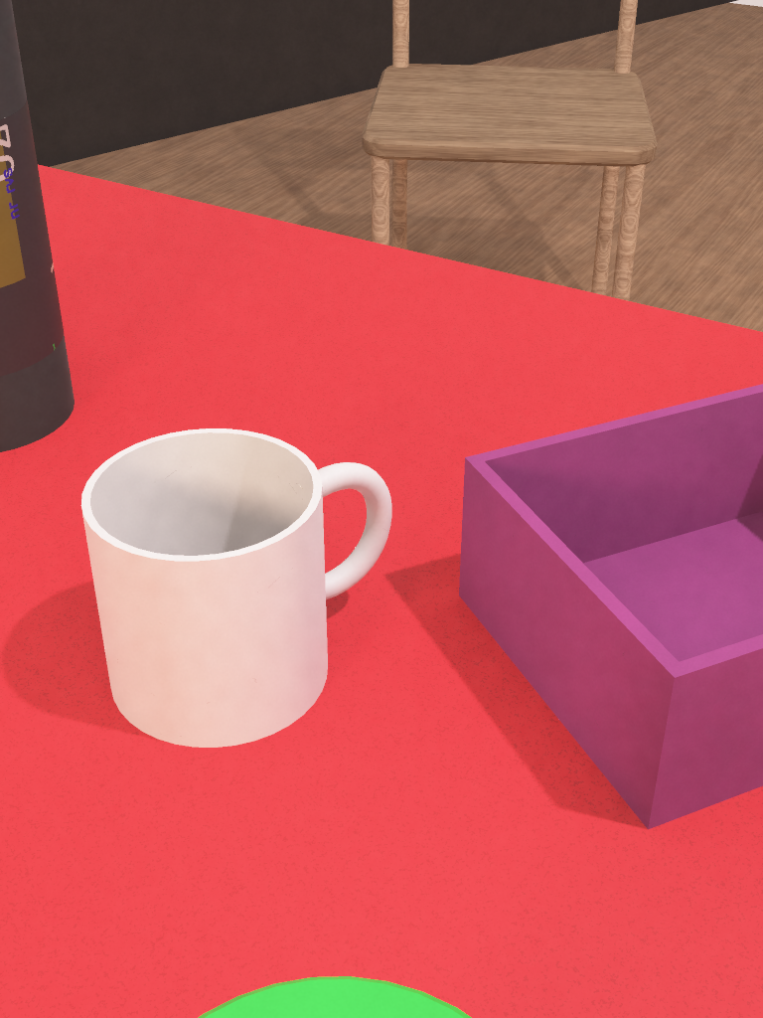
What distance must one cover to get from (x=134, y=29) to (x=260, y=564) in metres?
2.997

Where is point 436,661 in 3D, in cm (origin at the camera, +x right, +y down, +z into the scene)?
(2.1, 5.9, 48.7)

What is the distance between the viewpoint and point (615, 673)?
0.413 m

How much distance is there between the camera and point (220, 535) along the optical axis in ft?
1.621

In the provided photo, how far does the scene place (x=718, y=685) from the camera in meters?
0.392

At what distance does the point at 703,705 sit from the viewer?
15.52 inches

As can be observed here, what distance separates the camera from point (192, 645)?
0.422 metres

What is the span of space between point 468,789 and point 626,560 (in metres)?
0.147

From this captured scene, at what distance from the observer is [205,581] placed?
0.407 meters

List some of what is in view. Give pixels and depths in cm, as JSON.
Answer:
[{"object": "mug", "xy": [228, 610], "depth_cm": 41.6}]

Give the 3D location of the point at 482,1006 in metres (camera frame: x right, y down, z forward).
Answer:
(0.029, 0.143, 0.364)

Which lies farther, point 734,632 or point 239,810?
point 734,632

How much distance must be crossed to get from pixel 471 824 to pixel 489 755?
3.3 cm

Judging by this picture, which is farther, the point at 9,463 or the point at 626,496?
the point at 9,463

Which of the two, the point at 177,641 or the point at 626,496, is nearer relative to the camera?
the point at 177,641

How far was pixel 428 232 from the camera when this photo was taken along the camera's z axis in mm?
2772

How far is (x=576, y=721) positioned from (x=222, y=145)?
3012mm

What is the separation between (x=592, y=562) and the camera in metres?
0.534
